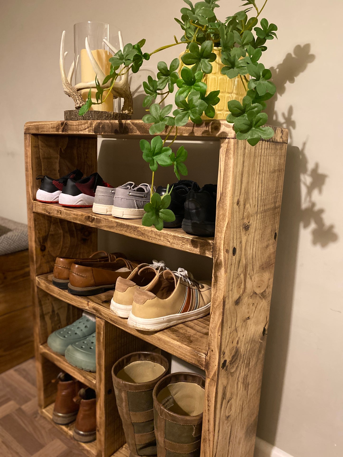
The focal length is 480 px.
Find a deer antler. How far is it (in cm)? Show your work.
Pixel: (68, 79)
Edges: (63, 32), (77, 108)
Apparent span = sqrt((77 - 63)**2 + (108 - 32)**2) = 77 px
Physical span ~ 20.2 cm
Distance = focal length * physical span / apparent span = 480 * 20.2 / 77 = 125.9 cm
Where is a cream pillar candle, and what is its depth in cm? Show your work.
Pixel: (91, 76)
Edges: (92, 50), (100, 110)
Apparent span = sqrt((100 - 92)**2 + (110 - 50)**2) = 61 px
Physical span ~ 15.4 cm
Distance = focal length * physical span / apparent span = 480 * 15.4 / 61 = 121.2 cm
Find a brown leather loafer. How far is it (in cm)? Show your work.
Pixel: (69, 262)
Edges: (52, 276), (122, 252)
Apparent span = sqrt((122 - 52)**2 + (276 - 252)**2) = 74 px
Physical span ~ 20.0 cm
Distance = focal length * physical span / apparent span = 480 * 20.0 / 74 = 129.7 cm
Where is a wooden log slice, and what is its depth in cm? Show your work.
Pixel: (95, 115)
Edges: (64, 115), (130, 116)
Apparent span = sqrt((130 - 64)**2 + (116 - 115)**2) = 66 px
Physical span ~ 16.1 cm
Distance = focal length * physical span / apparent span = 480 * 16.1 / 66 = 117.1 cm
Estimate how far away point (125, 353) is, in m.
1.302
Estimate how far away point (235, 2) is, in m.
1.183
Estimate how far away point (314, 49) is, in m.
1.091
